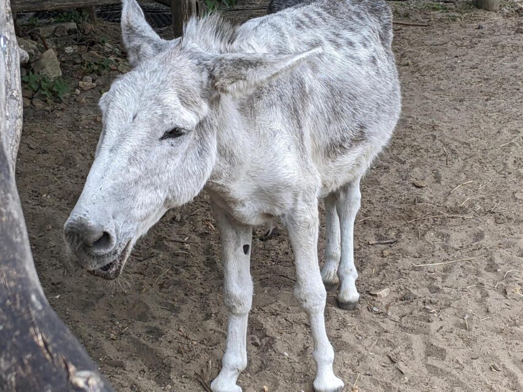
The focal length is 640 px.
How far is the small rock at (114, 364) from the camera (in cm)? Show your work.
Edges: (105, 362), (124, 364)
Actual span ~ 10.6 cm
Span in pixels = sqrt((124 - 105)**2 + (364 - 362)**2) = 19 px
Distance = focal length * actual span / span in pixels = 640 * 10.6 / 19 = 357.1 cm
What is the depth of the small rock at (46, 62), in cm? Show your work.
Edges: (46, 50), (57, 78)
Actual span ~ 30.0 cm
Span in pixels = sqrt((57 - 46)**2 + (78 - 50)**2) = 30 px
Distance = focal length * actual span / span in pixels = 640 * 30.0 / 30 = 640.0 cm
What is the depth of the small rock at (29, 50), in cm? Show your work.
Edges: (22, 37), (32, 60)
Actual span ~ 25.5 cm
Span in pixels = sqrt((32 - 22)**2 + (60 - 37)**2) = 25 px
Distance = focal length * actual span / span in pixels = 640 * 25.5 / 25 = 652.8 cm
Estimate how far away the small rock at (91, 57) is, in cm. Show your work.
Edges: (81, 54), (104, 59)
Actual span ~ 24.3 cm
Span in pixels = sqrt((104 - 81)**2 + (59 - 54)**2) = 24 px
Distance = focal length * actual span / span in pixels = 640 * 24.3 / 24 = 648.0 cm
